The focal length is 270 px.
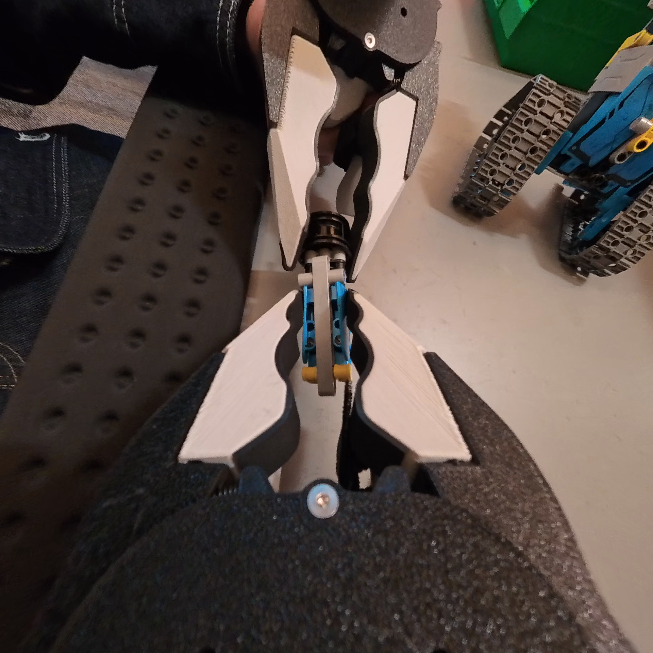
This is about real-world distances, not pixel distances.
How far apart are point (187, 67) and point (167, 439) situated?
0.26 meters

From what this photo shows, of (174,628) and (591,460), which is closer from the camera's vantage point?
(174,628)

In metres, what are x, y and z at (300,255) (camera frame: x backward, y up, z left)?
(-0.153, 0.039, 0.015)

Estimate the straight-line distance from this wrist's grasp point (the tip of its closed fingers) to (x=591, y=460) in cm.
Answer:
23.2

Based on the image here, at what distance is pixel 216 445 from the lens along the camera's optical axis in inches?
2.57

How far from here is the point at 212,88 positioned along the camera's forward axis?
0.21 metres

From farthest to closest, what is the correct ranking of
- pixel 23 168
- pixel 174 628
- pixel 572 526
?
1. pixel 23 168
2. pixel 572 526
3. pixel 174 628

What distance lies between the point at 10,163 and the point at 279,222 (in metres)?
0.27

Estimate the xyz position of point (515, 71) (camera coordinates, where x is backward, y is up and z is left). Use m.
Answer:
(-0.364, 0.339, -0.251)

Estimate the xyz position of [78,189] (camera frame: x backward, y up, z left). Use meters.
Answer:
(-0.240, 0.120, 0.217)

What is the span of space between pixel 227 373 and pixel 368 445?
0.05 m

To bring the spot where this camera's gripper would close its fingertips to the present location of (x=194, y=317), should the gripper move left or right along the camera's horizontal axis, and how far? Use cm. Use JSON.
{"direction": "left", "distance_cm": 7.6}

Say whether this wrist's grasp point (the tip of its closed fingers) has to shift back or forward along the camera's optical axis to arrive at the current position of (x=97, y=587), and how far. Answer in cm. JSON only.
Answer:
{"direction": "back", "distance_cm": 11.1}

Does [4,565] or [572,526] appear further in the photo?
[572,526]

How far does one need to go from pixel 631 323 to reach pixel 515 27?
0.35m

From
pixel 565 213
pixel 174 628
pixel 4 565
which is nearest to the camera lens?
pixel 174 628

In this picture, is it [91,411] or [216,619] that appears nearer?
[216,619]

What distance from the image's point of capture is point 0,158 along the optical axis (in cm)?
22.8

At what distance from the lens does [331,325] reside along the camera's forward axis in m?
0.14

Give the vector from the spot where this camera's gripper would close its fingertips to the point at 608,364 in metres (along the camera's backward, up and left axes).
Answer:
(-0.082, -0.048, -0.242)

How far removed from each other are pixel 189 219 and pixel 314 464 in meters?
0.17

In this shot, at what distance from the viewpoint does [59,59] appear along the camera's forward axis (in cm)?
21.2

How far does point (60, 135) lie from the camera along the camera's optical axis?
24.8cm

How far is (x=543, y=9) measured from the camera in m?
0.30

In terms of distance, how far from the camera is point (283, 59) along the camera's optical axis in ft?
0.40

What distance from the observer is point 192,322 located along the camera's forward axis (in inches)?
6.20

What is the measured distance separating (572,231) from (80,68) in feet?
5.75
